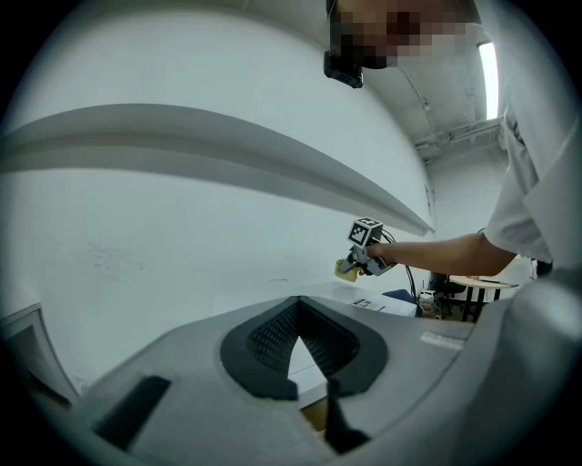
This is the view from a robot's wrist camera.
Depth order question: does the surface at (316,203) come after the surface at (313,349) going away from the camera? Return a boolean.
true
How far away does the surface at (365,243) sit from the point where this was shot?
That's 13.5in.
Checking: how far is the surface at (333,241) from the surface at (370,221)?
Just about 13.7in.
What's the range from the camera to the surface at (202,275)?
15.9in from the camera.
How far back from the lens is the surface at (370,221)?
About 14.7in.
